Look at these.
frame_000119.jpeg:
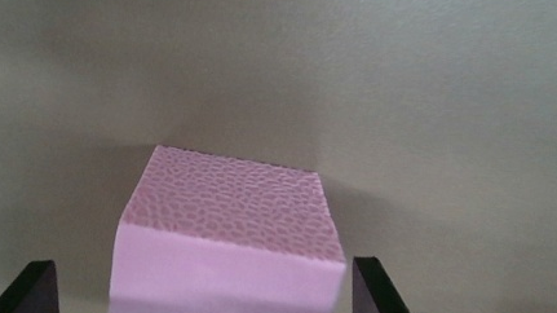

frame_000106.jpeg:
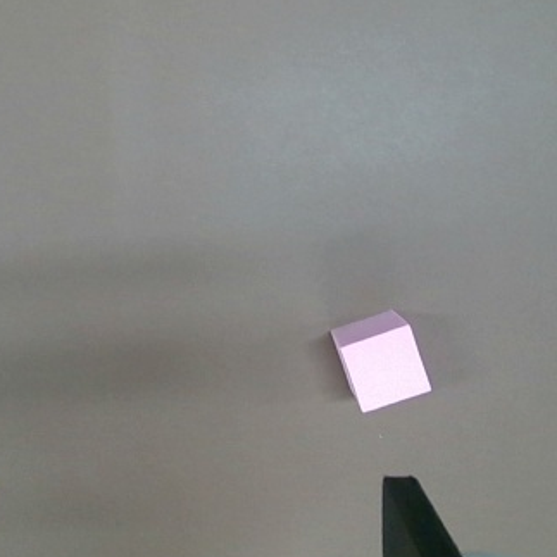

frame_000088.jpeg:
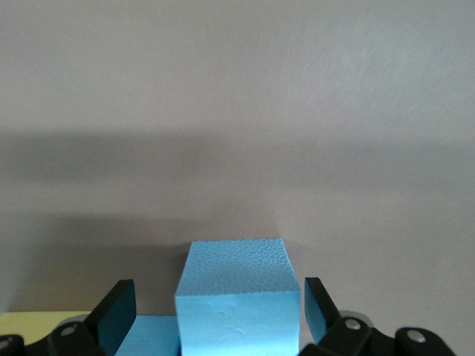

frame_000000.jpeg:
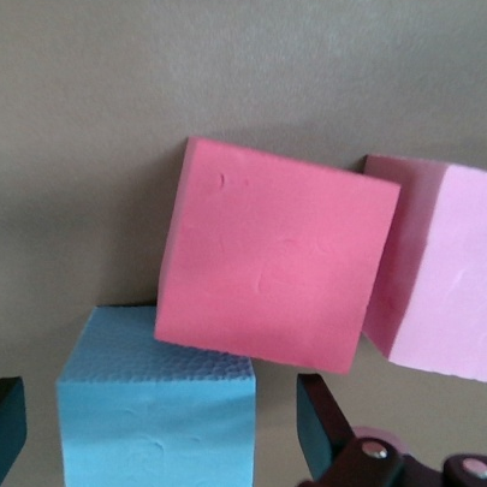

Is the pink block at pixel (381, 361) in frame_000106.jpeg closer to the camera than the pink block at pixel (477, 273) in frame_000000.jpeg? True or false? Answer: false
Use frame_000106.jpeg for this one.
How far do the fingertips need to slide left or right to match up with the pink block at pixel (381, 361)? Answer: right 140 mm
